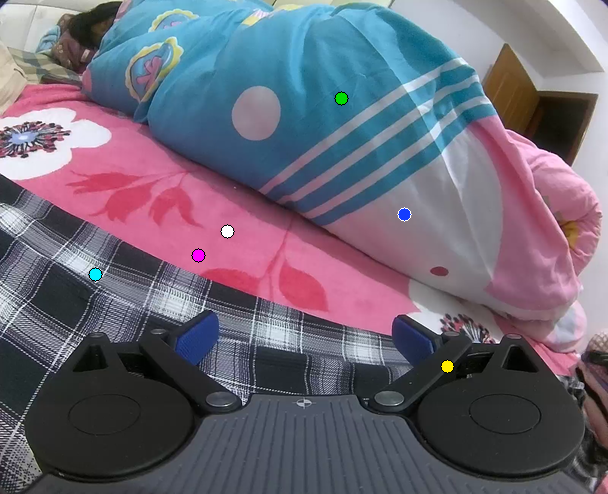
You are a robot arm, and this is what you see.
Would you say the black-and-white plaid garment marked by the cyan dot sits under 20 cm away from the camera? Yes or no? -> yes
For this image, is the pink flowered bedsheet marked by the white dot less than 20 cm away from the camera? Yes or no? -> no
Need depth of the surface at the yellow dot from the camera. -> The distance between the lens and the surface at the yellow dot is 7.3 cm.
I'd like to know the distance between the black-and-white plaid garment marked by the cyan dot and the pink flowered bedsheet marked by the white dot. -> The distance separating the black-and-white plaid garment marked by the cyan dot and the pink flowered bedsheet marked by the white dot is roughly 13.5 cm.
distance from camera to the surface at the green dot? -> The image puts the surface at the green dot at a depth of 24.0 cm.
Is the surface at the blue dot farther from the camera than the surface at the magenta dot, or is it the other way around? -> Between the surface at the blue dot and the surface at the magenta dot, the more distant from the lens is the surface at the blue dot.
